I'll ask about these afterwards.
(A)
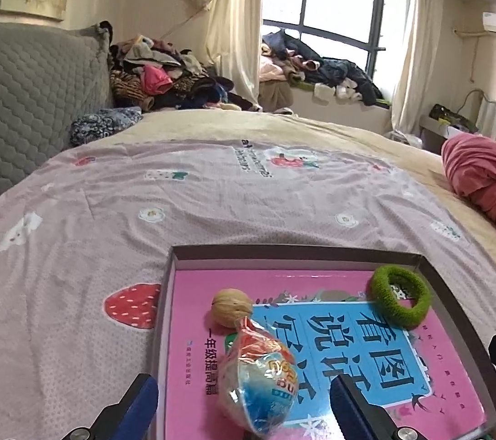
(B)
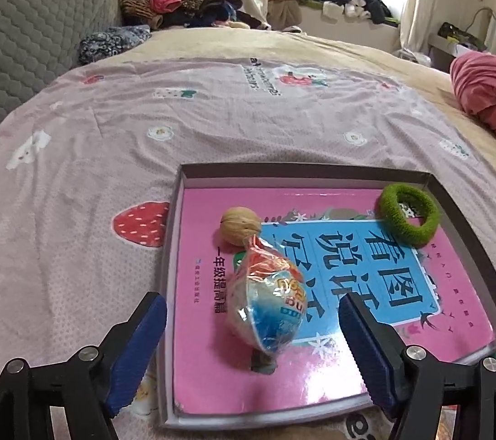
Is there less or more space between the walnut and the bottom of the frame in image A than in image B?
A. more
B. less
B
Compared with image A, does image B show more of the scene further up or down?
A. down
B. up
A
